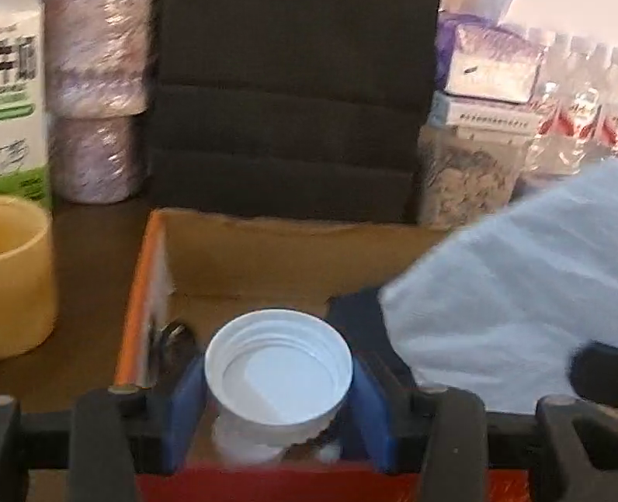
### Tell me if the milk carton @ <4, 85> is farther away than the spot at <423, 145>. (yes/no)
No

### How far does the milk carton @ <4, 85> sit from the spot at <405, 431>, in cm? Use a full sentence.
Measured point to point, the spot at <405, 431> and the milk carton @ <4, 85> are 47.1 centimeters apart.

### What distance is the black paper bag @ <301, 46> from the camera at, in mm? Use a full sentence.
Relative to the camera, the black paper bag @ <301, 46> sits at a depth of 511 millimeters.

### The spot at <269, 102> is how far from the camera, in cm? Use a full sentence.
From the viewpoint of this photo, the spot at <269, 102> is 53.2 centimeters away.

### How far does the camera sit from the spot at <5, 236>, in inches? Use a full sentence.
The range from the camera to the spot at <5, 236> is 14.8 inches.

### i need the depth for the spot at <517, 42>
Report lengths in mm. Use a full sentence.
Relative to the camera, the spot at <517, 42> sits at a depth of 506 millimeters.

